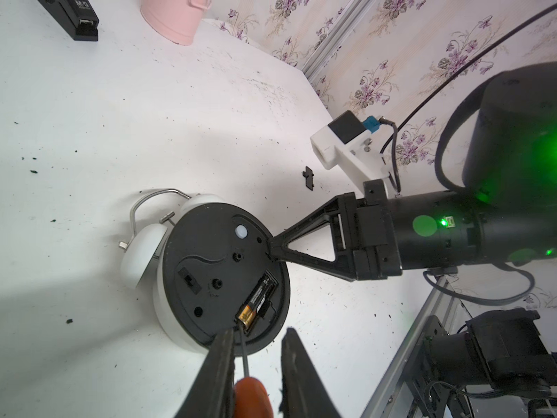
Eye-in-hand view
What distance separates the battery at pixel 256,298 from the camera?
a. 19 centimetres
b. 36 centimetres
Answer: a. 19 centimetres
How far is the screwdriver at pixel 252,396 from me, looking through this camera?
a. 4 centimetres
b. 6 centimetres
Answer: b. 6 centimetres
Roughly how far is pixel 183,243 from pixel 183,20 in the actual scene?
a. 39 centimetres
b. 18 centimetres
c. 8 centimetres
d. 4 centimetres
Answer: a. 39 centimetres
